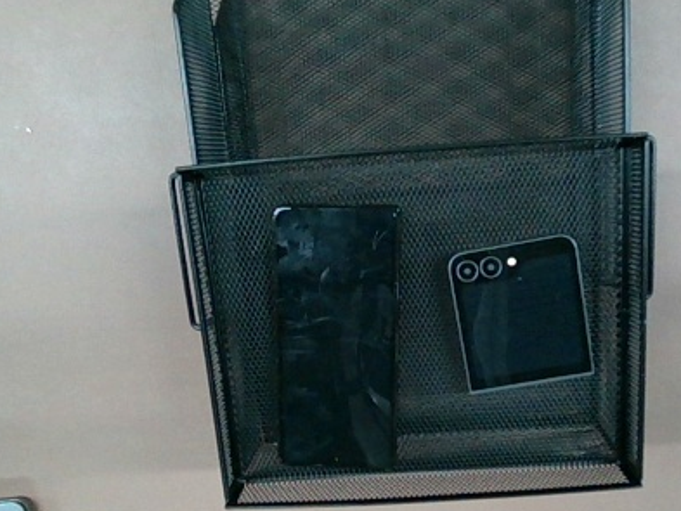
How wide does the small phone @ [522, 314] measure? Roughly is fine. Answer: 7cm.
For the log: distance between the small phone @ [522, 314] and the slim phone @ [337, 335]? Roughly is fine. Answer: 11cm.
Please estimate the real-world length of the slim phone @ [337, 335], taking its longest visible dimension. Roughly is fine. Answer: 15cm.
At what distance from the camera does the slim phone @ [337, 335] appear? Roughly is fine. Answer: 39cm.
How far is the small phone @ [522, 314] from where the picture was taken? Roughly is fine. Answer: 38cm.
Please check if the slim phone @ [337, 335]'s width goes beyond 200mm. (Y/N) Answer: N.
